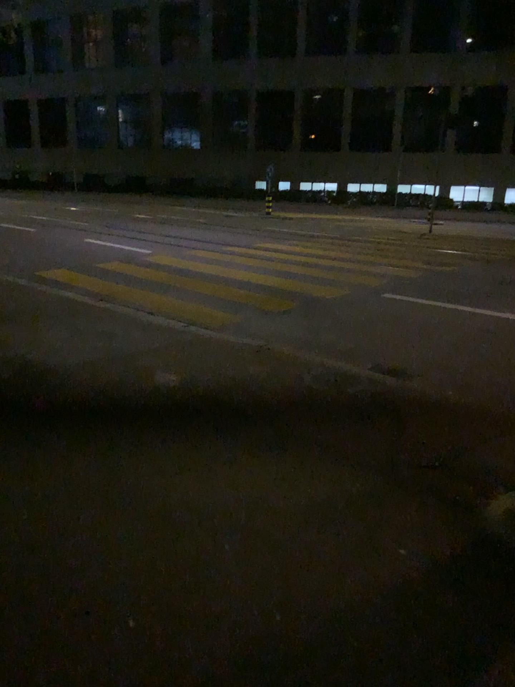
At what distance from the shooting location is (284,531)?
8.22ft

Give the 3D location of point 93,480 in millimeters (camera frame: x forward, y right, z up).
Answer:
(2928, -837, -743)

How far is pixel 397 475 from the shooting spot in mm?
3021

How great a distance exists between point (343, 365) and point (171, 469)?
232cm

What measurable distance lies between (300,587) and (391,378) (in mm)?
2777

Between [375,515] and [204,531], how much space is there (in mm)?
794

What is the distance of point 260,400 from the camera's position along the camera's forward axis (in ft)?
13.7

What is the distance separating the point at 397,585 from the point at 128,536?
3.68 ft

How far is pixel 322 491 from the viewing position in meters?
2.85

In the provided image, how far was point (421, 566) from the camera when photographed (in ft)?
7.44

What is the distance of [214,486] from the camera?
290 centimetres

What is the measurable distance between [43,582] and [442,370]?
3.74 m

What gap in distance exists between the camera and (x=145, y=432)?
141 inches

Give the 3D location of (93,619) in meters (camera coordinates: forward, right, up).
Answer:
(1.97, -0.56, -0.98)

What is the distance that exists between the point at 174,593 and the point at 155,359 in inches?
119

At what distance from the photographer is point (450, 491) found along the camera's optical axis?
2850 millimetres

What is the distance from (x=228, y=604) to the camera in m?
2.06

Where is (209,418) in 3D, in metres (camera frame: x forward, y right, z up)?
(3.84, -0.32, -0.56)
